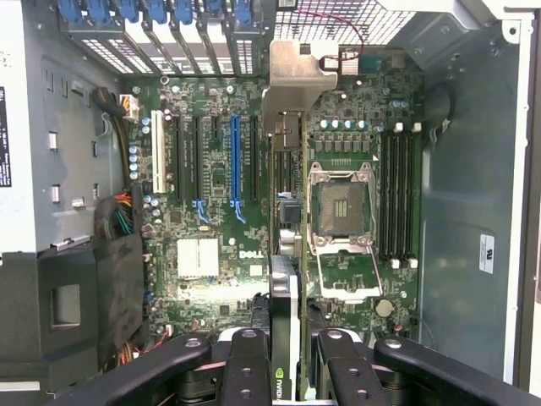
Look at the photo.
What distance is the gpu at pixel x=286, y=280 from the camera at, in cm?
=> 13.6 cm.
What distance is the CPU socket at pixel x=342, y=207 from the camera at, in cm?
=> 36.9 cm.
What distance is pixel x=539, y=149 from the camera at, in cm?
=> 22.2 cm.
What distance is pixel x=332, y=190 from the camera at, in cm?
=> 36.8 cm.
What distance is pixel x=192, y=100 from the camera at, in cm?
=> 35.8 cm.
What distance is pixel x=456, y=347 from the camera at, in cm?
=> 30.1 cm.
